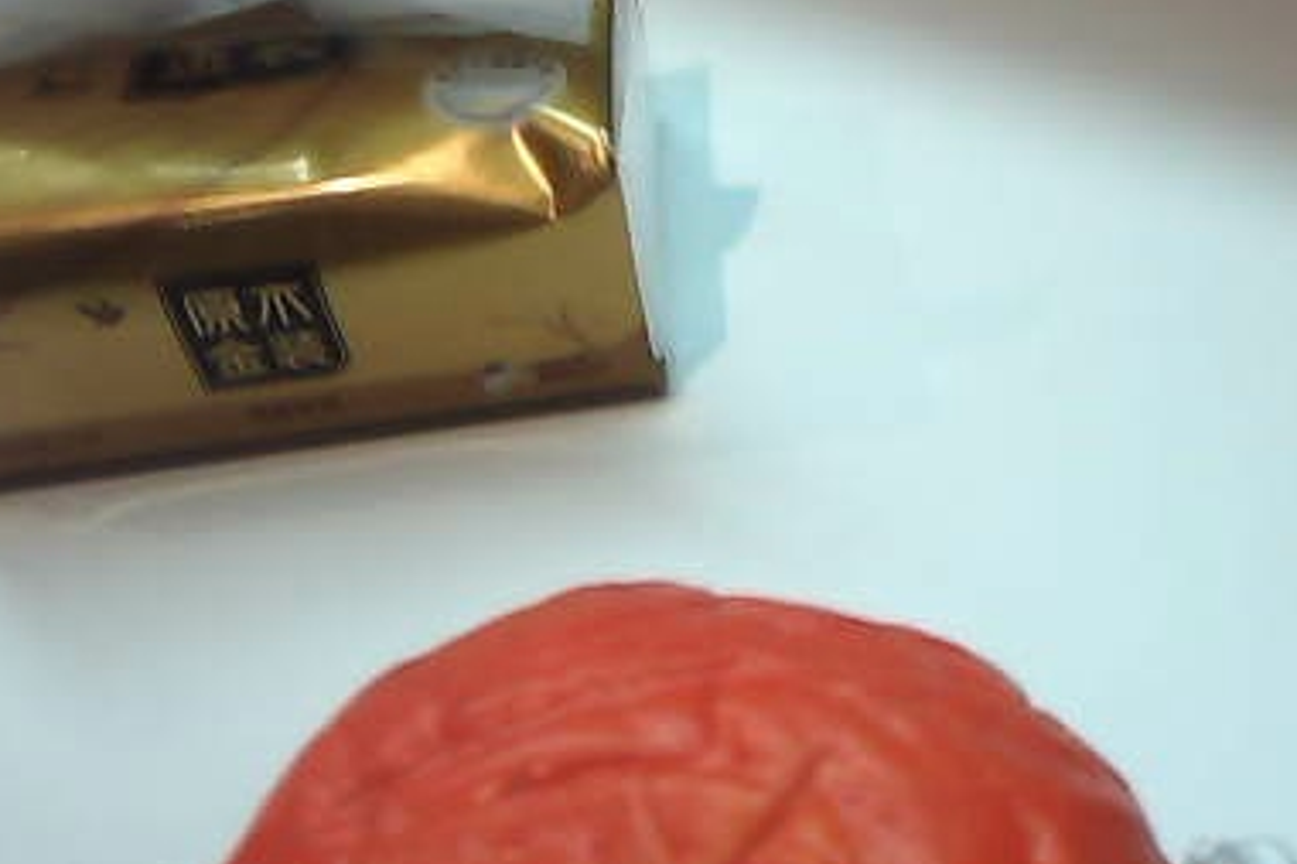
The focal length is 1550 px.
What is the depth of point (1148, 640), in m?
0.247
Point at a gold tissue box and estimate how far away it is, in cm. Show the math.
Location: (261, 227)
Edge pixels: (206, 24), (264, 443)
Apparent span = √((264 - 206)² + (443 - 24)²) = 423 px
Actual span ≈ 7.7 cm
Distance from the camera = focal length × actual span / apparent span = 1550 × 7.7 / 423 = 28.2 cm
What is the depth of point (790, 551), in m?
0.266
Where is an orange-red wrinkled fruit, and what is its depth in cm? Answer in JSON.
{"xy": [653, 858], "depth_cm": 8.4}
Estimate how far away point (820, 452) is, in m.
0.283
